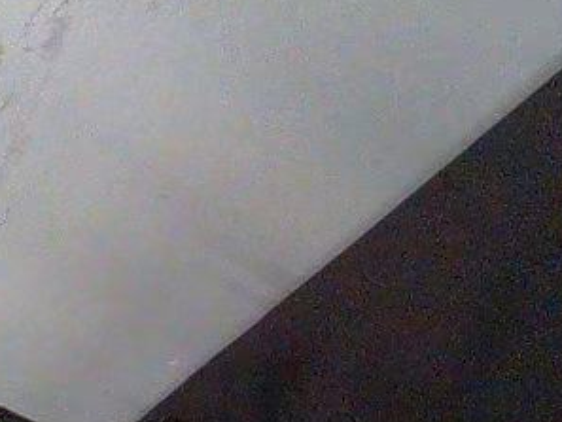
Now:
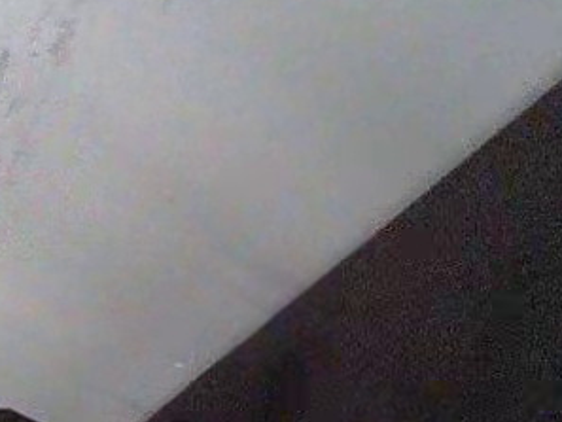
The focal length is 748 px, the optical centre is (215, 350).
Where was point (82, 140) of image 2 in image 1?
[74, 137]
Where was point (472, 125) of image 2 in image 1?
[465, 120]
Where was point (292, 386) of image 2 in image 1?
[286, 383]
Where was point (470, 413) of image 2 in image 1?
[463, 409]
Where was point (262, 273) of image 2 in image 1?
[256, 269]
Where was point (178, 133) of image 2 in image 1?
[171, 129]
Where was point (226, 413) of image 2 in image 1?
[220, 410]
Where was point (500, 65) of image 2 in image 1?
[493, 59]
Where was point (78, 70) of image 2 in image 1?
[70, 66]
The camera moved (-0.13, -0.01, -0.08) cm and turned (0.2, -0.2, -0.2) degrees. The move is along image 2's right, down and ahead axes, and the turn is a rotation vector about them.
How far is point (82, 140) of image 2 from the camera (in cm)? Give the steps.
Same point in image 1: (74, 137)
Lens distortion: small
With the camera's turn undone = (74, 137) rotated by (-0.2, 0.2, 0.2) degrees = (78, 139)
Shift in x = 78 - 82 = -4 px, too small to triangulate
Depth: about 33.8 cm
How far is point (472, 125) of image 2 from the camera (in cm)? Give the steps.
Same point in image 1: (465, 120)
Lens distortion: small
With the camera's turn undone = (465, 120) rotated by (-0.2, 0.2, 0.2) degrees = (468, 123)
Shift in x = 468 - 472 = -4 px, too small to triangulate
Depth: about 31.9 cm
